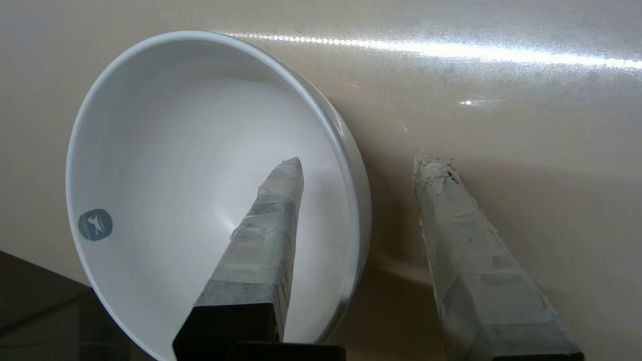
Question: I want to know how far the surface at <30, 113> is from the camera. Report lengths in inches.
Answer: It's about 7.9 inches away.

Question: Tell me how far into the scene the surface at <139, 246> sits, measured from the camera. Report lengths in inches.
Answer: That's 5.7 inches.

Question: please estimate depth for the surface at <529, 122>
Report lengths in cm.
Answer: 12.2 centimetres, roughly.

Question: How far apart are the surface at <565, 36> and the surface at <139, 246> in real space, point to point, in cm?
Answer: I'd say 17.2 centimetres.

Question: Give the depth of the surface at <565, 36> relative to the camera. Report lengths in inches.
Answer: Looks like 4.4 inches.

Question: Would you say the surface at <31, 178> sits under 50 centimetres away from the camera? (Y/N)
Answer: Y

